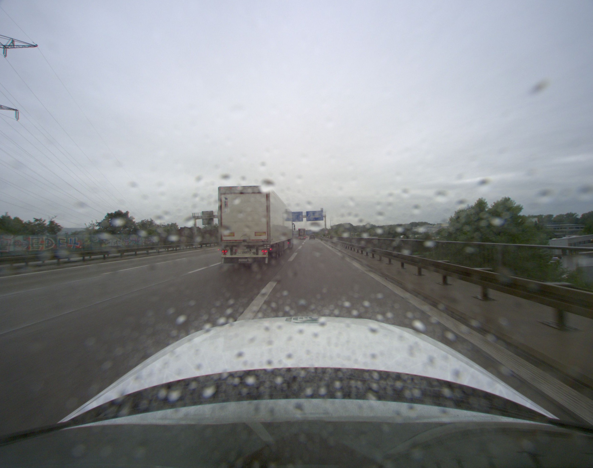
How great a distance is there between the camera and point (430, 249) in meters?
8.13

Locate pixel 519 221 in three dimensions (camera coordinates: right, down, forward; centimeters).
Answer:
(2600, -133, 2633)

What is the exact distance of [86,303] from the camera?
5.32 meters

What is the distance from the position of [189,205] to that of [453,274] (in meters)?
9.76

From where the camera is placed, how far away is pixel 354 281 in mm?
7136

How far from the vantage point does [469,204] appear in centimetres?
3036

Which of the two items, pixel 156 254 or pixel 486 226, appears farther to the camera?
pixel 486 226

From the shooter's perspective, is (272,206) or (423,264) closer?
(423,264)

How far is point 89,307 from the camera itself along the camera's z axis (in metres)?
5.07

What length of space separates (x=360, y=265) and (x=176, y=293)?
771cm

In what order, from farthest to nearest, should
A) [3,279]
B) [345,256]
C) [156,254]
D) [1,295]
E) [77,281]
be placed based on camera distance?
[156,254] → [345,256] → [3,279] → [77,281] → [1,295]

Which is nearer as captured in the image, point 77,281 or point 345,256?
point 77,281

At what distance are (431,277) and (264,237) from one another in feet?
21.3

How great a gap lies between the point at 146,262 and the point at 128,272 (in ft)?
14.2

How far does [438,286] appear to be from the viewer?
18.5 ft

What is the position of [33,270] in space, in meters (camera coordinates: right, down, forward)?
(-12.77, 1.81, 10.62)

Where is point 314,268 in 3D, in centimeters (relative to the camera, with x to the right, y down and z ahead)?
(60, 158, 984)

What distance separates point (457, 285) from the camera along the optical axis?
5614mm

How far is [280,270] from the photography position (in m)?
9.76

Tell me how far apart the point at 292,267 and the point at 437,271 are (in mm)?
6241

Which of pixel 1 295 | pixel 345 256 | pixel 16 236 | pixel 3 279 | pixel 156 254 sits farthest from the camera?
pixel 16 236

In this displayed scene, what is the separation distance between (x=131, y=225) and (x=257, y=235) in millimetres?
50296

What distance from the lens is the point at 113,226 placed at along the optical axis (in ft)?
148
